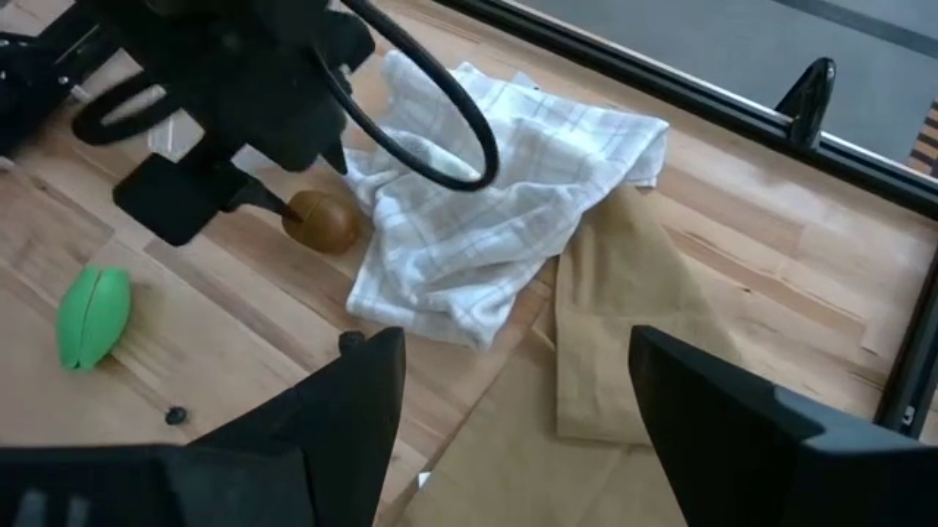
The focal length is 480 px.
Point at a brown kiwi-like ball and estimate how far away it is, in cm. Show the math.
Location: (327, 232)
Endpoints: (293, 210), (358, 237)
Apparent size = √((358 - 293)² + (237 - 210)²) = 70 px
True size ≈ 6.0 cm
Depth = focal length · true size / apparent size = 480 · 6.0 / 70 = 41.1 cm
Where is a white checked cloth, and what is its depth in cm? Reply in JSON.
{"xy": [460, 248], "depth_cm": 40.2}
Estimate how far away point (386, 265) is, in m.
0.424
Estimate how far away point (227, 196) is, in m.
0.266
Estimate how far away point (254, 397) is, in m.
0.400
